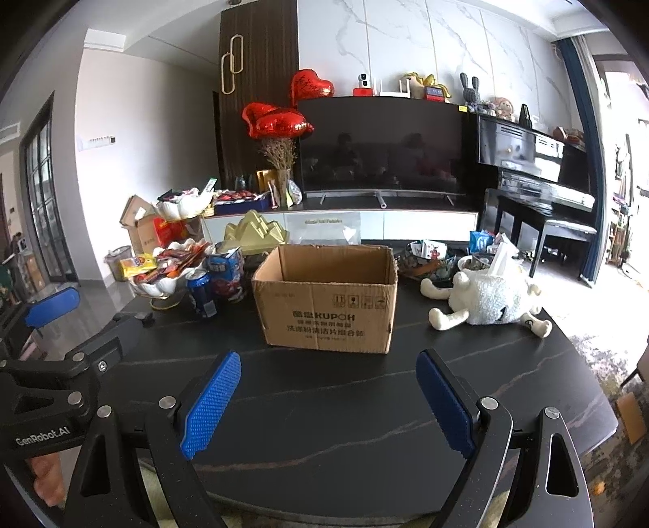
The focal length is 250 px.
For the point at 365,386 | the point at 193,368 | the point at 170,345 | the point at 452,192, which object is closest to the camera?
the point at 365,386

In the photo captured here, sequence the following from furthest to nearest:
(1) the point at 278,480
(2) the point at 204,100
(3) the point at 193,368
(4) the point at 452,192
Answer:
(2) the point at 204,100
(4) the point at 452,192
(3) the point at 193,368
(1) the point at 278,480

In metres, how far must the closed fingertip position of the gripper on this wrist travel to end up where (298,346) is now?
0.353

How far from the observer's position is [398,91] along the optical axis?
1406 mm

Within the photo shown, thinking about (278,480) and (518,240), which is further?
(518,240)

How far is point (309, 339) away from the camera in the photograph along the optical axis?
1.481 ft

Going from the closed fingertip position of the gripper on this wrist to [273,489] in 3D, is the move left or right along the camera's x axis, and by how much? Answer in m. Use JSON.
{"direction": "left", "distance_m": 0.072}

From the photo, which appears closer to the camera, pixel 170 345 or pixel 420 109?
pixel 170 345

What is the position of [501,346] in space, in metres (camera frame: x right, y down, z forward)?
(0.362, 0.139, 0.417)

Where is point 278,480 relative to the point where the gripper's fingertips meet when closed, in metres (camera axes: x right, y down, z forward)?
(-0.066, 0.226, 0.115)

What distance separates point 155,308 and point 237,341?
0.330 metres

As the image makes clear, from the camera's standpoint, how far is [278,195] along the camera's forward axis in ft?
5.477

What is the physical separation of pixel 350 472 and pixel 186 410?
28.7 cm

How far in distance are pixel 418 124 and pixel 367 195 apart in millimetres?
684

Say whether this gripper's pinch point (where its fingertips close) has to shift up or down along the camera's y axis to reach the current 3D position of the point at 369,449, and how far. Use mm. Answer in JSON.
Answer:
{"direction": "down", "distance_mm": 196}

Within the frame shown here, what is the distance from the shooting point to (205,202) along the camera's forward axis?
63.8 centimetres

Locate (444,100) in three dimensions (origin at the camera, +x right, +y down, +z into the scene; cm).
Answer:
(84.1, -129.9, 132.4)

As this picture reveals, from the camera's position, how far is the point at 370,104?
4.598 ft

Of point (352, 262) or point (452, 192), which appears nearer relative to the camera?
point (352, 262)

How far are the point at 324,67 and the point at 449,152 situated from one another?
113.9 cm

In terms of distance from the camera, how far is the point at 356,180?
1.725m

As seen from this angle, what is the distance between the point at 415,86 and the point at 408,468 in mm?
2038

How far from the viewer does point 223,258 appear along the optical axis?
0.552 metres

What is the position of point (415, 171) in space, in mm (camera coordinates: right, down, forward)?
(641, -795, 1642)

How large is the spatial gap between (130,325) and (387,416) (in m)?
0.349

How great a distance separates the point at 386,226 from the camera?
156.5 cm

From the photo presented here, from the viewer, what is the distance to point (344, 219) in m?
0.664
